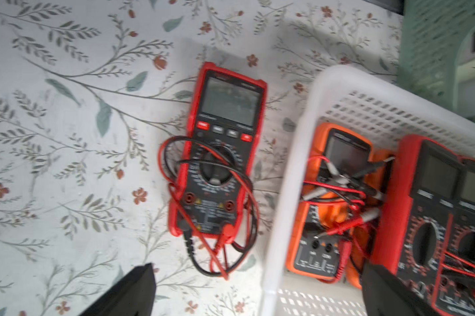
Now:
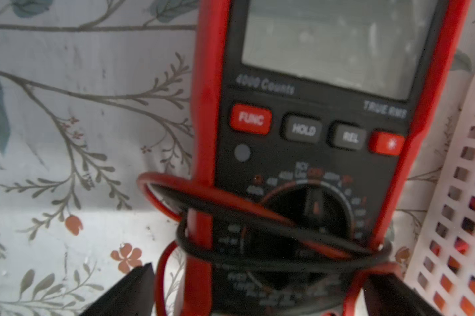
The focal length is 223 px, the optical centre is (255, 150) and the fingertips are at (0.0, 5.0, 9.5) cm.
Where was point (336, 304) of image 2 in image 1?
[233, 198]
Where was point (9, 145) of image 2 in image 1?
[105, 135]
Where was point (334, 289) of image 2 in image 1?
[232, 190]
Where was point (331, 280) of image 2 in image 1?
[230, 185]
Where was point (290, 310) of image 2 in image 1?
[214, 195]
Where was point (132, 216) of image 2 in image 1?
[147, 174]
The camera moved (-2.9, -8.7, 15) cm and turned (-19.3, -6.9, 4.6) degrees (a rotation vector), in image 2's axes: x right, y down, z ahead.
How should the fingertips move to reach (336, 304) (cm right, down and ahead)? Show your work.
Same point in image 1: (233, 198)
Lens distortion: small
Corrected for the turn = (233, 198) rotated by (19.3, 6.9, -4.6) degrees = (261, 122)
Shift in y = 122 - 304 = -182 px
Pixels from centre = 122 - 150 = -28 px
Depth = (focal length × move down - pixels from centre × move ahead) / shift = (223 × (-8.7) - (-28) × 15) / (-182) = (-1940.1 - (-420)) / (-182) = -1520.1 / (-182) = 8.4 cm
Right of the camera ≈ 3.0 cm
Down from the camera ≈ 5.4 cm
Offset = (right, down, depth) - fingertips = (3.0, 5.4, 8.4) - (0.0, 5.0, 9.5) = (3.0, 0.4, -1.1) cm
Between the fingers? maybe
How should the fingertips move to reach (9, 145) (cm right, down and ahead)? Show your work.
Same point in image 1: (105, 135)
Lens distortion: small
Corrected for the turn = (105, 135) rotated by (19.3, 6.9, -4.6) degrees = (129, 70)
Shift in x = 129 - 9 = 120 px
Pixels from centre = 129 - 255 = -126 px
Depth = (focal length × move right - pixels from centre × move ahead) / shift = (223 × (-2.9) - (-126) × 15) / 120 = (-646.7 - (-1890)) / 120 = 1243.3 / 120 = 10.4 cm
Right of the camera = (x - centre x) × depth / focal length = (9 - 255) × 10.4 / 223 = -11.5 cm
Down from the camera = (y - centre y) × depth / focal length = (145 - 150) × 10.4 / 223 = -0.2 cm
Offset = (right, down, depth) - fingertips = (-11.5, -0.2, 10.4) - (0.0, 5.0, 9.5) = (-11.5, -5.2, 0.9) cm
Between the fingers? no
